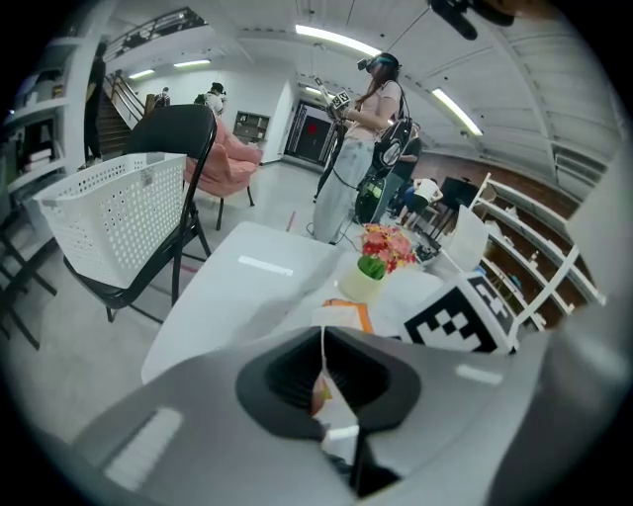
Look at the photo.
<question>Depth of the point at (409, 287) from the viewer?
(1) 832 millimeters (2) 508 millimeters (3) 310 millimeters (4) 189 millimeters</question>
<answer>2</answer>
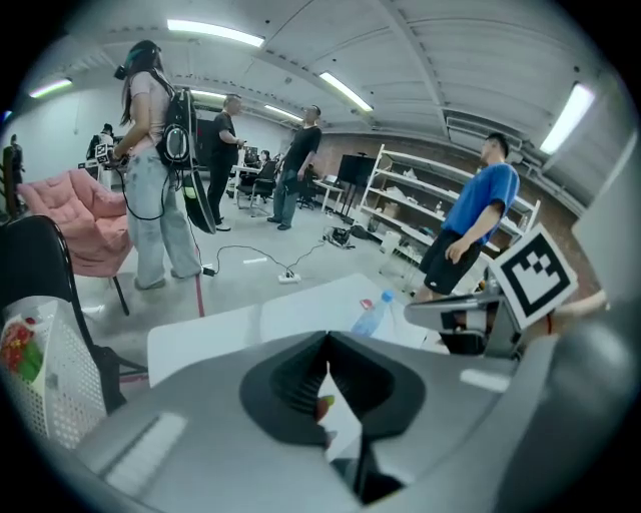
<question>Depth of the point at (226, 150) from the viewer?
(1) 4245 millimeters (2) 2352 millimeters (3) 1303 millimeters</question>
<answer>3</answer>
